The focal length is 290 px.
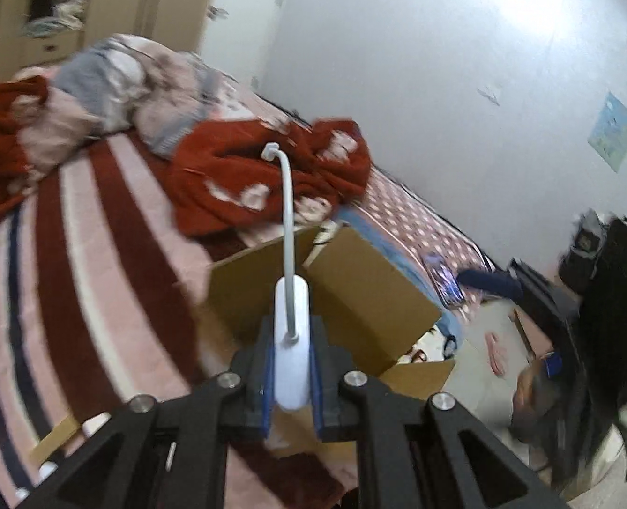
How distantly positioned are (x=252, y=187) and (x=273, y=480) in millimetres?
446

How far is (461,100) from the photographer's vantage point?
155.6cm

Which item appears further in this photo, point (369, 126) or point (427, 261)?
point (369, 126)

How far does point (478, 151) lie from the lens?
5.324ft

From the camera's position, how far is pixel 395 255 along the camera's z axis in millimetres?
603

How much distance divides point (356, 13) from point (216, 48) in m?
1.325

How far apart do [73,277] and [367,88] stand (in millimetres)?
2298

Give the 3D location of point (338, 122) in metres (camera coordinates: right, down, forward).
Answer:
(0.064, -0.317, 0.642)

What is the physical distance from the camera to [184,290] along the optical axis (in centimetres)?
37.8

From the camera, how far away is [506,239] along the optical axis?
5.525 feet

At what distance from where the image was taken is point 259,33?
224.8 centimetres

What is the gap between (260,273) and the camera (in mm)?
257

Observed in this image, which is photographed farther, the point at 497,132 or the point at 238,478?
the point at 497,132

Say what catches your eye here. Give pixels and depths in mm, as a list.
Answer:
- striped blanket (72, 270): 327 mm
- cardboard box (367, 303): 305 mm

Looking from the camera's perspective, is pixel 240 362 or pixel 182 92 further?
pixel 182 92

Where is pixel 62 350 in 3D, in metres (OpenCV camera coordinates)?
(-0.314, 0.126, 0.245)

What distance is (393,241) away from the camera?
640mm

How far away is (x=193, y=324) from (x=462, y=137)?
1982 millimetres
